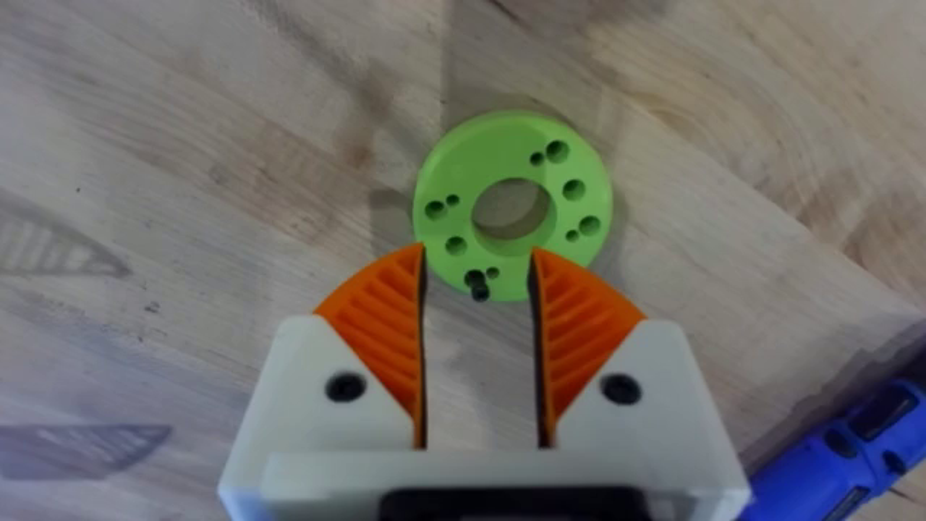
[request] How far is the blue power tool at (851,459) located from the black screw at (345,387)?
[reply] approximately 32.9 cm
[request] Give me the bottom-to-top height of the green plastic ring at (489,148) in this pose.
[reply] approximately 2.1 cm
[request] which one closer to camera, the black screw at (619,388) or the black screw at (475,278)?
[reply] the black screw at (619,388)
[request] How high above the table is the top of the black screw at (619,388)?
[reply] approximately 17.0 cm
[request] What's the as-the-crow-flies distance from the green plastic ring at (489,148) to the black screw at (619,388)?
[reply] approximately 14.8 cm
